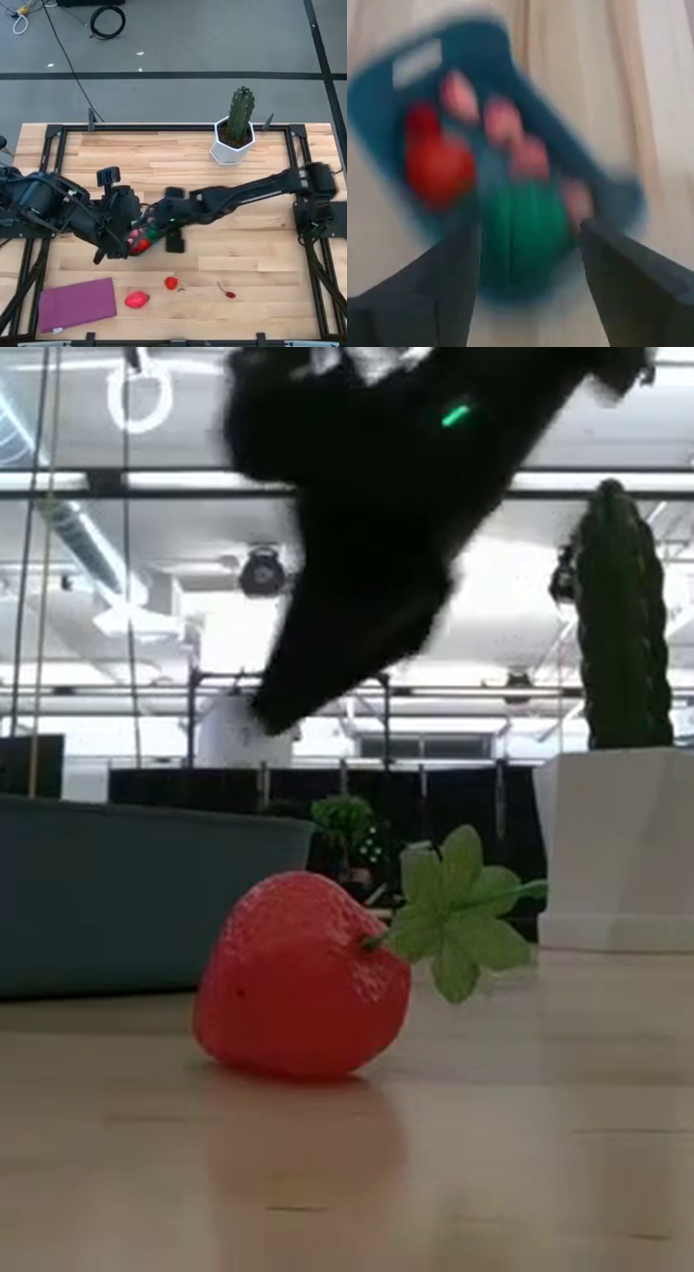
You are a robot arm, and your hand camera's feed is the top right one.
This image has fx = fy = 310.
Are my fingertips within 5 cm of the teal-blue tub at pixel (489, 155)? Return a boolean.
false
